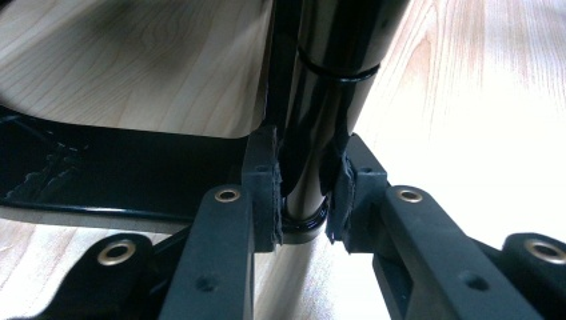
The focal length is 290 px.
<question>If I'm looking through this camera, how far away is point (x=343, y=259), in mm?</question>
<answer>110 mm</answer>
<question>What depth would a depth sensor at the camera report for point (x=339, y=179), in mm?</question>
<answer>86 mm</answer>
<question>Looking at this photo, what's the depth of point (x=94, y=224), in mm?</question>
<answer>97 mm</answer>
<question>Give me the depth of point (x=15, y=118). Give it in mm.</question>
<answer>120 mm</answer>
